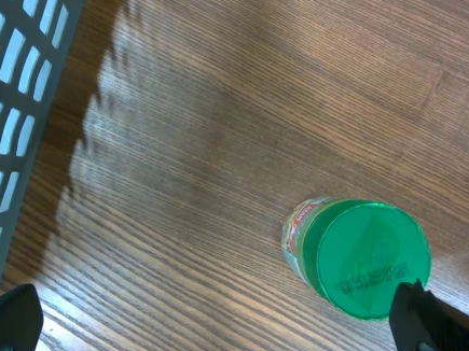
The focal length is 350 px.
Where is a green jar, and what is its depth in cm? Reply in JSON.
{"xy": [354, 243], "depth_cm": 19.2}
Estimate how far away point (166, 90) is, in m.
0.27
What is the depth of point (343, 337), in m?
0.28
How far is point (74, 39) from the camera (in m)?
0.27
